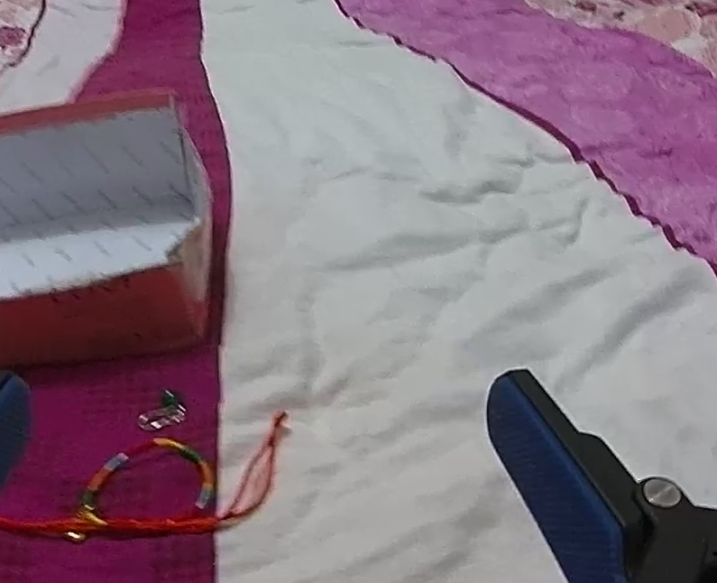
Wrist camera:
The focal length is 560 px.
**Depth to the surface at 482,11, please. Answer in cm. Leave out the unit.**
98

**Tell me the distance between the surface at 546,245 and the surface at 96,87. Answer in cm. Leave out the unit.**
60

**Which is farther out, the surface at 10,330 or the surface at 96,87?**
surface at 96,87

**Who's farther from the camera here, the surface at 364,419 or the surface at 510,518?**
surface at 364,419

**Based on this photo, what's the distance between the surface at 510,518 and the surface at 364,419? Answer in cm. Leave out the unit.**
7

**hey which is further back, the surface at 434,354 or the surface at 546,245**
surface at 546,245

